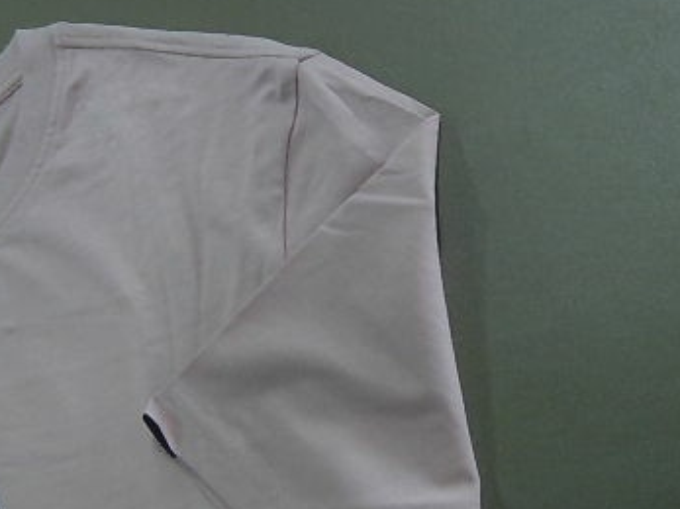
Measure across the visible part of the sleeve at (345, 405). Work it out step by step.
Real size ~ 11.4 cm
Opposite edges: (162, 432), (459, 389)
Apparent size = sqrt((459 - 162)**2 + (432 - 389)**2) = 300 px
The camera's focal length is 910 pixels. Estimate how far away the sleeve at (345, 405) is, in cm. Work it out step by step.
Depth = focal length * real size / apparent size = 910 * 11.4 / 300 = 34.6 cm
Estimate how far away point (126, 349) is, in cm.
35.8
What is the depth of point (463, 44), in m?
0.360
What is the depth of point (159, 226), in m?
0.371
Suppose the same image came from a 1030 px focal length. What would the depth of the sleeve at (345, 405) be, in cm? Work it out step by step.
Depth = focal length * real size / apparent size = 1030 * 11.4 / 300 = 39.1 cm
